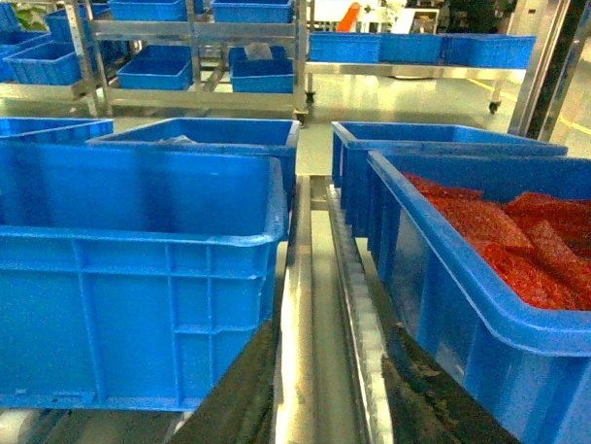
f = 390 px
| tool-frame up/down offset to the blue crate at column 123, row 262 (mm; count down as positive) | 80 |
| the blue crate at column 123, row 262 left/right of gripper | left |
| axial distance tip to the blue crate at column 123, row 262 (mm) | 150 |
